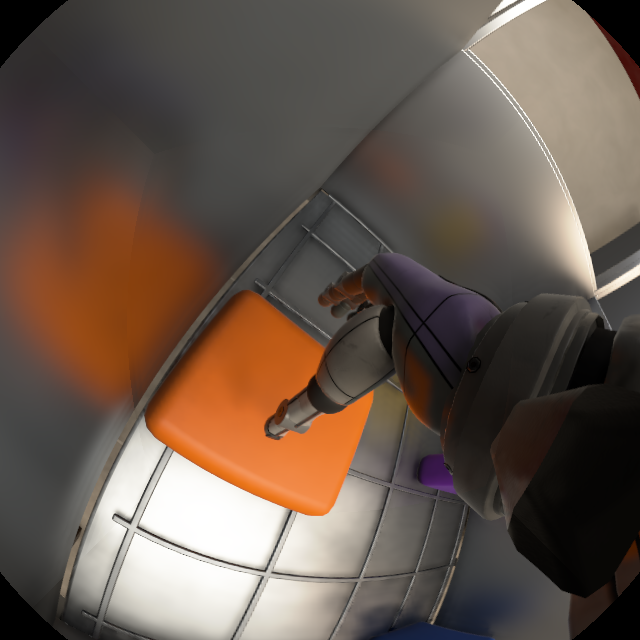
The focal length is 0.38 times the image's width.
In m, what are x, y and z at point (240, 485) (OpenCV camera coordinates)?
(-0.065, 0.135, 0.162)

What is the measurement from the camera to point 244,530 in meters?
0.170

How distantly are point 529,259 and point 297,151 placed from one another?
1.853 feet

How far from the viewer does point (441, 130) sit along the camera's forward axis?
305mm

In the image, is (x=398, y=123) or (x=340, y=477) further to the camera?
(x=398, y=123)

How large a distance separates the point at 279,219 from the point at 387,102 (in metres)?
0.207

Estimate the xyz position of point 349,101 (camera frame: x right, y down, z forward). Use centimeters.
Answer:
(1.7, -12.8, 10.3)

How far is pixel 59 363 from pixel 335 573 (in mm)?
348

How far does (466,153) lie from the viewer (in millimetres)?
317

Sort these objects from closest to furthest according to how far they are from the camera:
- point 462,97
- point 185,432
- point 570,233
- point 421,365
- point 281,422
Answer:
point 421,365 < point 281,422 < point 185,432 < point 462,97 < point 570,233

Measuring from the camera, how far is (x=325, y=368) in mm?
103

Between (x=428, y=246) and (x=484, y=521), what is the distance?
2.090 ft

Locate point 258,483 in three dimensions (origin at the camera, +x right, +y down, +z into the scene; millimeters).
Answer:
(-50, 133, 165)

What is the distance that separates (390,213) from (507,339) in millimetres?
498

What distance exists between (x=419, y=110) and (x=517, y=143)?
191 mm

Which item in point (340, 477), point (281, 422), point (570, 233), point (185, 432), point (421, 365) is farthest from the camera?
point (570, 233)

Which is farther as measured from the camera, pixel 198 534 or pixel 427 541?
pixel 427 541

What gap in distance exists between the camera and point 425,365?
6.2 cm

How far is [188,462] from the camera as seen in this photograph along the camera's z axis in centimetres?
17.5

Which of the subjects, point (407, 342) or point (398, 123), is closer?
point (407, 342)

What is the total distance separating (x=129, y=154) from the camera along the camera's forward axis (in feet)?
0.082

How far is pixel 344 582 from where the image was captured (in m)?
0.178

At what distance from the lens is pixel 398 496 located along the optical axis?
286mm
